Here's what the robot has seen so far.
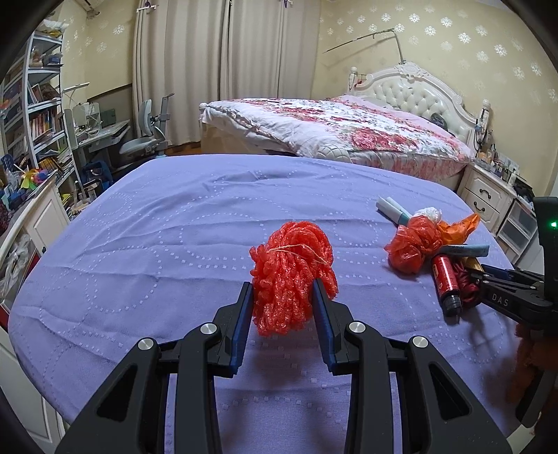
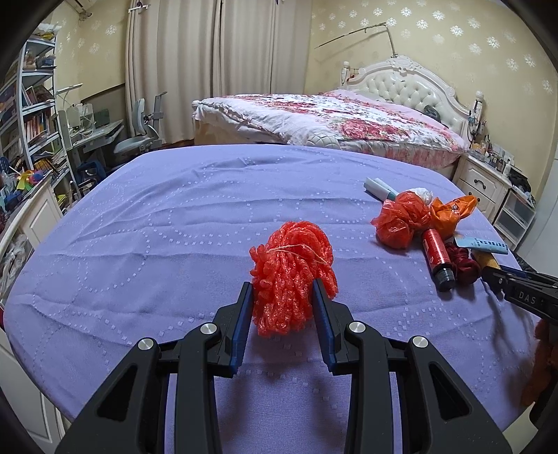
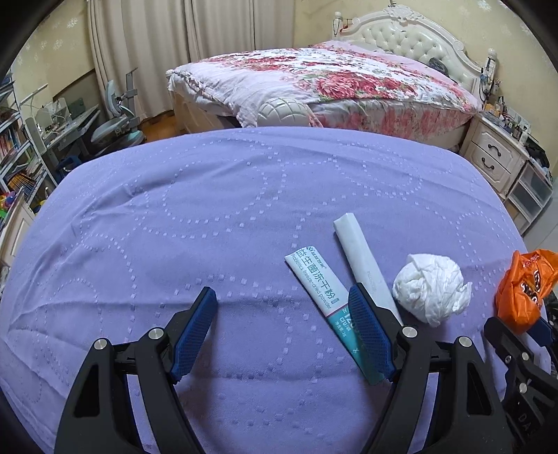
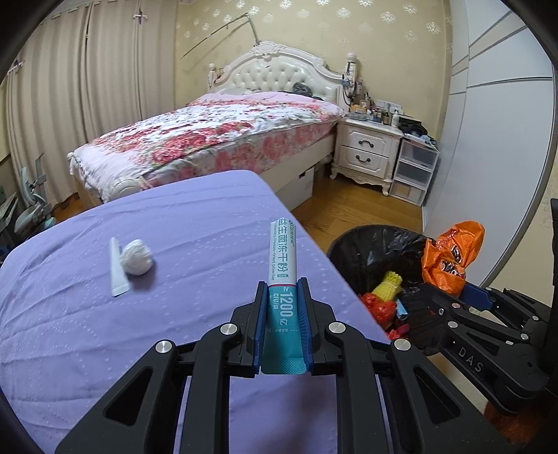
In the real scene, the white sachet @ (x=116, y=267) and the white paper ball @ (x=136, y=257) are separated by 4 centimeters, point to point.
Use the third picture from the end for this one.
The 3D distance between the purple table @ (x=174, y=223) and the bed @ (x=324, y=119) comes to 62 centimeters.
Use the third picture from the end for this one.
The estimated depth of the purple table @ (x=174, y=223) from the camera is 21 centimeters.
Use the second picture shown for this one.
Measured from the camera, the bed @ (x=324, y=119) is 63 centimeters away.
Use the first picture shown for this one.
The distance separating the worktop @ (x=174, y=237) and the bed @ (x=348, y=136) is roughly 60 centimeters.
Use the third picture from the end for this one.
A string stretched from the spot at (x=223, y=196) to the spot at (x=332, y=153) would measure 25 centimeters.
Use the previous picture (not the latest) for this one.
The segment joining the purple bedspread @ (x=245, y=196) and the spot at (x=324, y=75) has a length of 47 centimeters.
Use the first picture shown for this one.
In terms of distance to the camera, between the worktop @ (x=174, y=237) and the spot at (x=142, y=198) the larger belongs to the spot at (x=142, y=198).
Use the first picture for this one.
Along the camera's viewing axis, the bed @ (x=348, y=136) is 60 centimeters out.
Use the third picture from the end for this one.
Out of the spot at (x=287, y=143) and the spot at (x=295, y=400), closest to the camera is the spot at (x=295, y=400).
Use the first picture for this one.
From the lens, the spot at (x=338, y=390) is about 11 centimeters away.
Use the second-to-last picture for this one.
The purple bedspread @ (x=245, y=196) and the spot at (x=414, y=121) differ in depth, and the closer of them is the purple bedspread @ (x=245, y=196).
